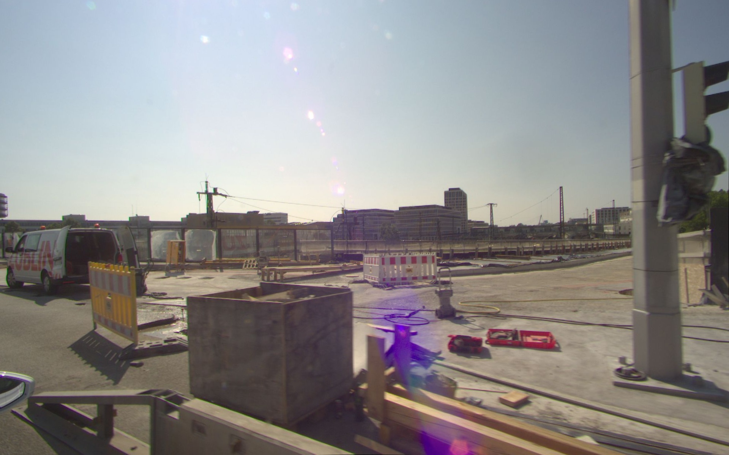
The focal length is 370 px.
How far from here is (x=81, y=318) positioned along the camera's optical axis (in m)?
7.24

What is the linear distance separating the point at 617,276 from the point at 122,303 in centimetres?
1785

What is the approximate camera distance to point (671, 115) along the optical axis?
3.90 m

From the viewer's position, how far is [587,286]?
40.5 ft

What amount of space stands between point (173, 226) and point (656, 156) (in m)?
20.9

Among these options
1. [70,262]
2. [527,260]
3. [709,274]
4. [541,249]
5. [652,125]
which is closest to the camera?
[652,125]

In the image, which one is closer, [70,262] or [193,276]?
[70,262]

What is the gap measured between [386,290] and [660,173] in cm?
871

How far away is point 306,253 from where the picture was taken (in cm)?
2116

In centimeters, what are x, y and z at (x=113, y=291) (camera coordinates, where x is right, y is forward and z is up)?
(-369, 547, -80)

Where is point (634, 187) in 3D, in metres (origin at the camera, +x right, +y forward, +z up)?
(2.95, 4.08, 0.50)

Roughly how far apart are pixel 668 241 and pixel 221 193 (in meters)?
33.7

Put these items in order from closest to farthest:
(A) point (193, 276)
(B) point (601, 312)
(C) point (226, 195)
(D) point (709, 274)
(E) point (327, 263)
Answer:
(B) point (601, 312), (D) point (709, 274), (A) point (193, 276), (E) point (327, 263), (C) point (226, 195)

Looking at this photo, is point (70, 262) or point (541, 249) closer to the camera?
point (70, 262)

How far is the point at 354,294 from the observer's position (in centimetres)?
1113

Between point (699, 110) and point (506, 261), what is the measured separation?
1851cm

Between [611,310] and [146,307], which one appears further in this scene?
[146,307]

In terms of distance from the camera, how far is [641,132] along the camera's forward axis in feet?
13.3

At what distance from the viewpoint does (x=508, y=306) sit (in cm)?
803

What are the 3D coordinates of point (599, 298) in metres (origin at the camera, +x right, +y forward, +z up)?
(5.80, 9.24, -1.52)

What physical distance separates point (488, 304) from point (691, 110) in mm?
5439

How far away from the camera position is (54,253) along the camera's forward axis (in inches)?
441

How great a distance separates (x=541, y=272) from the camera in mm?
19407
